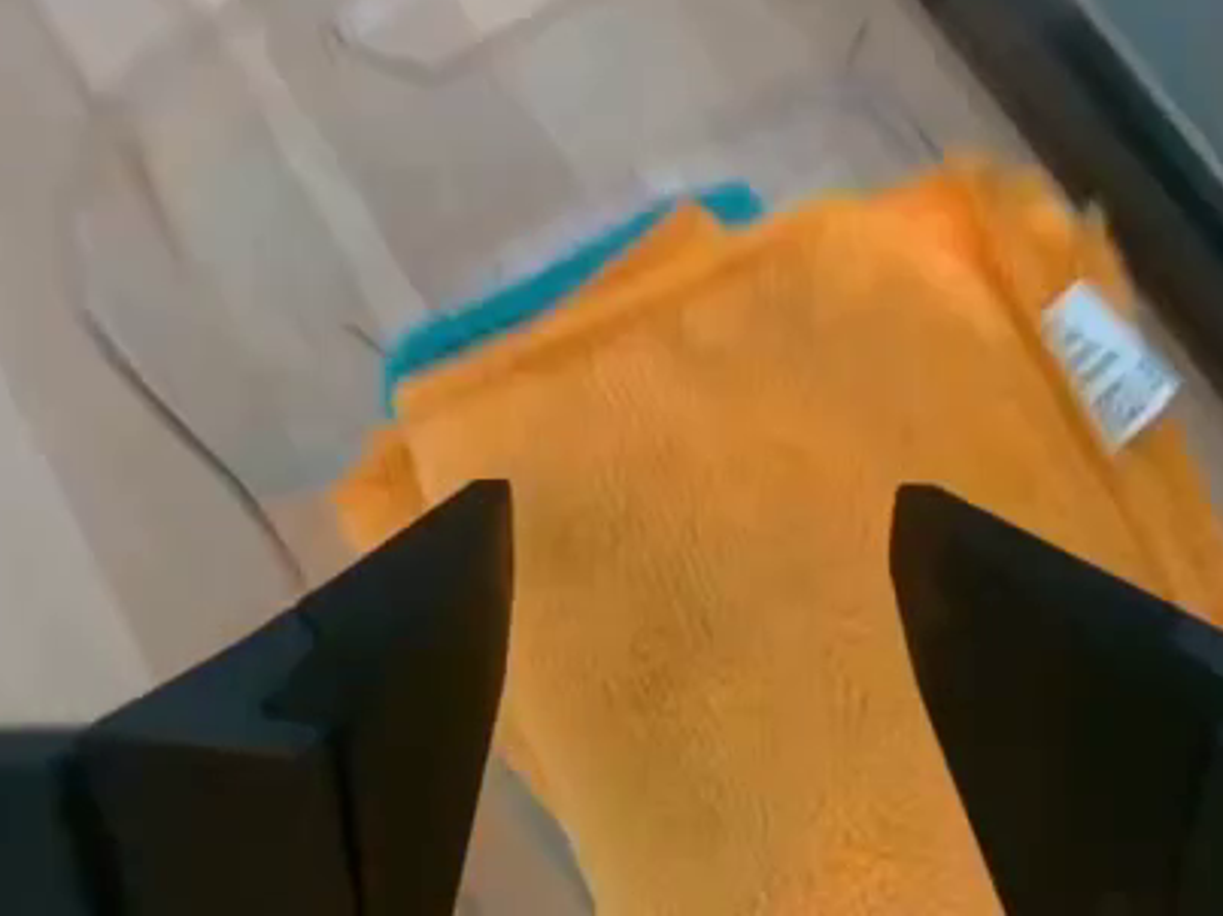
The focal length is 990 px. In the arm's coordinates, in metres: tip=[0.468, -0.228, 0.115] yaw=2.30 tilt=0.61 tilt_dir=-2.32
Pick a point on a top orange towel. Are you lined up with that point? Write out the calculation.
Top orange towel: at (811, 459)
Going straight down, the gripper lands at: (724, 554)
Error right in the picture ≈ 0.012 m
Error up in the picture ≈ 0.013 m
Picture right, in the arm's axes = (cos(yaw), sin(yaw)) = (cos(2.30), sin(2.30)) = (-0.666, 0.746)
Picture up, in the arm's axes = (-sin(yaw), cos(yaw)) = (-0.746, -0.666)
Move = error right × picture right + error up × picture up = 0.012 × (-0.666, 0.746) + 0.013 × (-0.746, -0.666) = (-0.018, 0.000) m
New position = tip + move = (0.468, -0.228) + (-0.018, 0.000) = (0.450, -0.228) m
Distance to move = √((-0.018)² + 0.000²) = 0.018 m
Lined up (within 0.02 m)? 0.018 < 0.02, so yes
